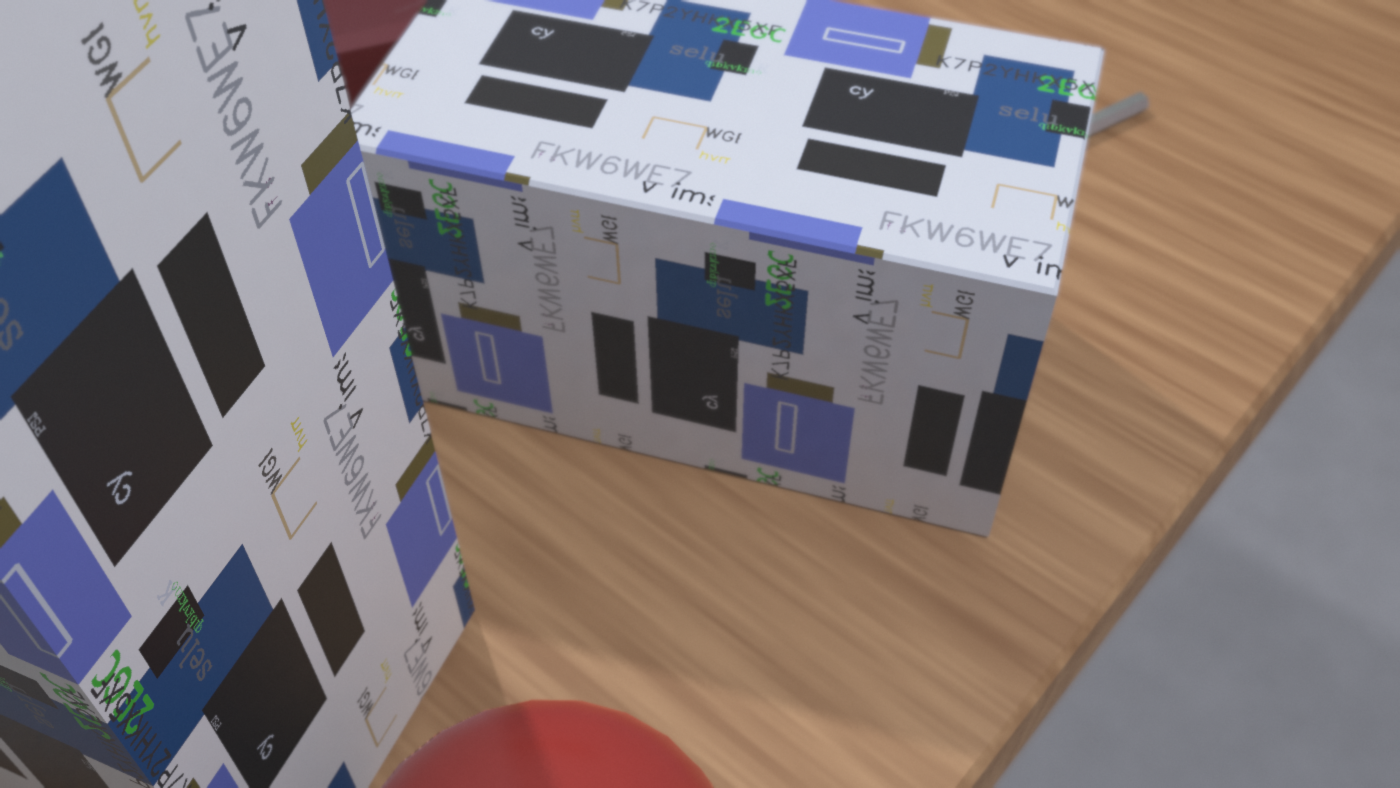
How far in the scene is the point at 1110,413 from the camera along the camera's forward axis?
30.7cm

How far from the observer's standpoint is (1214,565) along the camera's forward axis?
3.884ft

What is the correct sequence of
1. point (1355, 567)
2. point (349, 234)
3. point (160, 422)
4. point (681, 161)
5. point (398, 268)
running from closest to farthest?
point (160, 422)
point (349, 234)
point (681, 161)
point (398, 268)
point (1355, 567)

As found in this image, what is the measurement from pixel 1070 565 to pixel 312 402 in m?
0.160

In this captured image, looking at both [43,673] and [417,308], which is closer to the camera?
[43,673]

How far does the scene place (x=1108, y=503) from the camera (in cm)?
29.2

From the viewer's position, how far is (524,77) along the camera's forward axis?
26.5 cm

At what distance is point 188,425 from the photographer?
0.549 feet

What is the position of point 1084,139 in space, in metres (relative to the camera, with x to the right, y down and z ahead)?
(0.069, -0.046, 0.254)

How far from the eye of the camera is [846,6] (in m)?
0.279

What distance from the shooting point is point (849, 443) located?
276 millimetres

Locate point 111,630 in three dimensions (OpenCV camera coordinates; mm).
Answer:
(-69, 28, 166)

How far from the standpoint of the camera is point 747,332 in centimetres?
26.0

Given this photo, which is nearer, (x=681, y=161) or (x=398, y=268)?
(x=681, y=161)

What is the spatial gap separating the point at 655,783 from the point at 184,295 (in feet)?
0.307

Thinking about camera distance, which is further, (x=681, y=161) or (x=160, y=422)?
(x=681, y=161)

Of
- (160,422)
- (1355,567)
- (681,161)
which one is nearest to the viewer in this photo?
(160,422)

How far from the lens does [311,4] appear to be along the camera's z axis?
6.46 inches

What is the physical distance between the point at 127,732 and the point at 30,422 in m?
0.052

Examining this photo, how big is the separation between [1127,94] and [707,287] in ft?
0.578

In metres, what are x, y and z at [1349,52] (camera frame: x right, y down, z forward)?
(0.178, -0.094, 0.386)

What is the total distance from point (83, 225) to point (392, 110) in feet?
0.408

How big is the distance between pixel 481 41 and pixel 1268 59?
22.8cm
